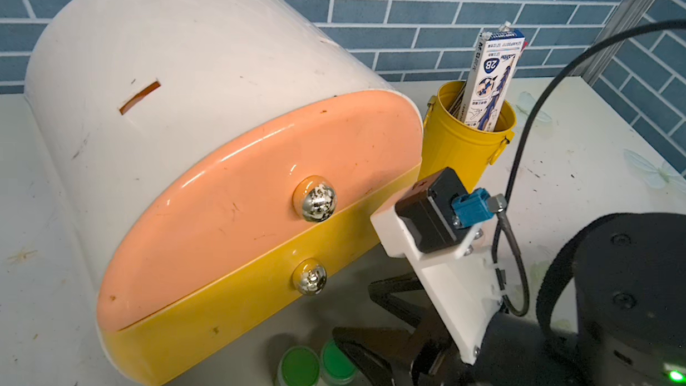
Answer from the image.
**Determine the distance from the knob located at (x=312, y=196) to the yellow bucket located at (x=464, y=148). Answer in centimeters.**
Close to 30.2 centimeters.

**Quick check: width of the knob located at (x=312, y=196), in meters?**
roughly 0.023 meters

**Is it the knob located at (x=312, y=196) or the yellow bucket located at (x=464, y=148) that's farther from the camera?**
the yellow bucket

